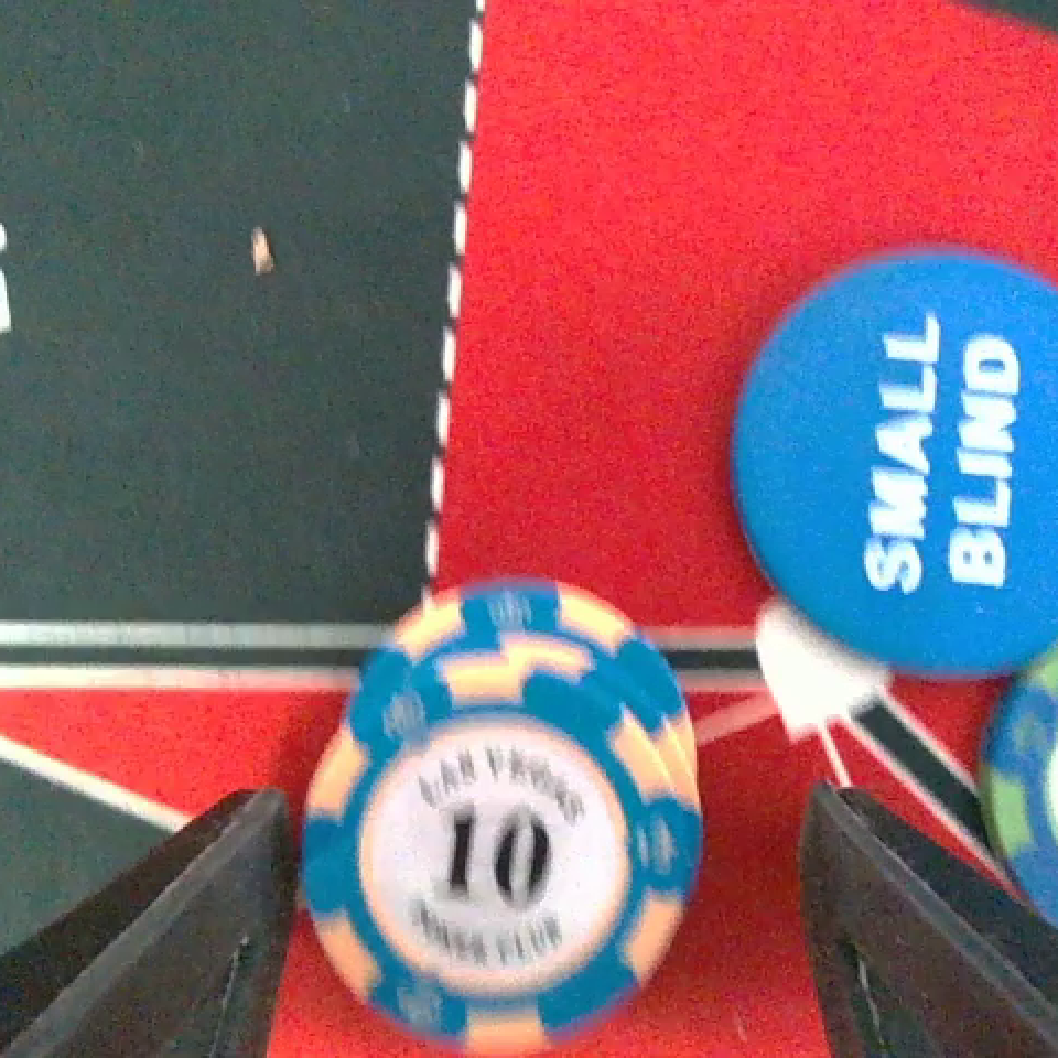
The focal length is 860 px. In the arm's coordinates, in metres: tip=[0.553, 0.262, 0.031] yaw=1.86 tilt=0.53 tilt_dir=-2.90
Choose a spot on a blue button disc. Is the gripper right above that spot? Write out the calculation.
Blue button disc: pixel (944, 472)
Going straight down, the gripper lands at: (545, 839)
Offset right in the picture ≈ 0.046 m
Offset up in the picture ≈ 0.041 m
Picture right, in the arm's axes = (cos(yaw), sin(yaw)) = (cos(1.86), sin(1.86)) = (-0.285, 0.958)
Picture up, in the arm's axes = (-sin(yaw), cos(yaw)) = (-0.958, -0.285)
Move = offset right × picture right + offset up × picture up = 0.046 × (-0.285, 0.958) + 0.041 × (-0.958, -0.285) = (-0.052, 0.032) m
Target = tip + move = (0.553, 0.262) + (-0.052, 0.032) = (0.501, 0.294) m
Distance to move = √((-0.052)² + 0.032²) = 0.061 m
Lined up (within 0.02 m)? 0.061 ≥ 0.02, so no
